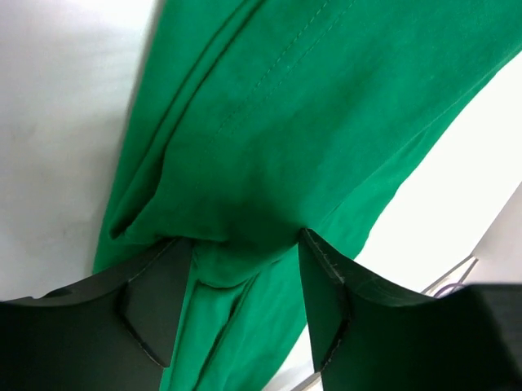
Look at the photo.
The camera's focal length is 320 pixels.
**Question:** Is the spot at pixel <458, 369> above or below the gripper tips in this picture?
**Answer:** Below

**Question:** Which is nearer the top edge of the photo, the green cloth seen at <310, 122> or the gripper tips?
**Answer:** The green cloth seen at <310, 122>

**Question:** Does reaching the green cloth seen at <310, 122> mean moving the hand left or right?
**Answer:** Right

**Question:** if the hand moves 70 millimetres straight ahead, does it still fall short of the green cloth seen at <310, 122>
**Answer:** No

